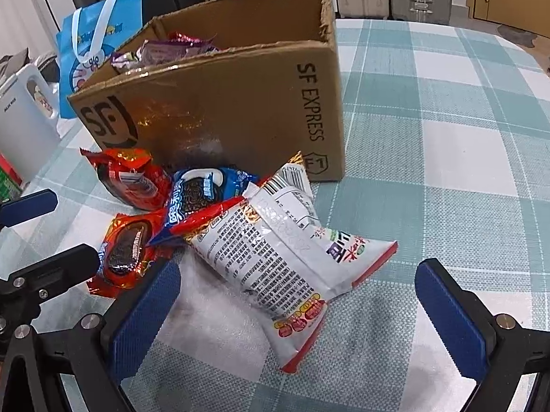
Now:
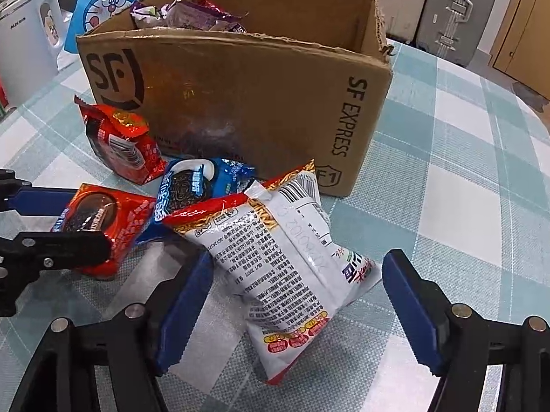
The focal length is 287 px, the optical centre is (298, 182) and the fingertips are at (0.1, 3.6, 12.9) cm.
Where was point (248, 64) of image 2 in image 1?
[210, 80]
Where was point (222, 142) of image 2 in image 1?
[214, 155]
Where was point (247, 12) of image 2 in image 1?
[216, 33]
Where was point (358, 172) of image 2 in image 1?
[342, 150]
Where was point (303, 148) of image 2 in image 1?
[287, 143]
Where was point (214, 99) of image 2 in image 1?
[196, 119]
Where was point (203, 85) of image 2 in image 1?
[183, 109]
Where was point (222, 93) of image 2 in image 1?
[201, 111]
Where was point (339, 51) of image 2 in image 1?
[280, 45]
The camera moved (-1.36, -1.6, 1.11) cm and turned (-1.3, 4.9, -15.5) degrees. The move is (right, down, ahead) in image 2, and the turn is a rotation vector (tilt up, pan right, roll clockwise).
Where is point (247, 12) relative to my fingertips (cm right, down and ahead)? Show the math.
Match in image 1: (216, 33)
Lens distortion: too large to triangulate
Estimated depth: about 25.3 cm
Right of the camera: about -5.1 cm
Down from the camera: about -17.3 cm
From the fingertips = (right, down, depth) - fingertips = (-5.1, -17.3, 25.3) - (0.1, 3.6, 12.9) = (-5.2, -20.9, 12.4) cm
Would closing now pinch that exact spot? no
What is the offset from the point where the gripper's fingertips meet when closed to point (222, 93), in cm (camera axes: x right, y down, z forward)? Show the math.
Match in image 1: (201, 111)
Lens distortion: too large to triangulate
Estimated depth: about 14.6 cm
Right of the camera: about -4.1 cm
Down from the camera: about -4.8 cm
From the fingertips = (right, down, depth) - fingertips = (-4.1, -4.8, 14.6) - (0.1, 3.6, 12.9) = (-4.2, -8.4, 1.7) cm
Would closing now pinch that exact spot? no
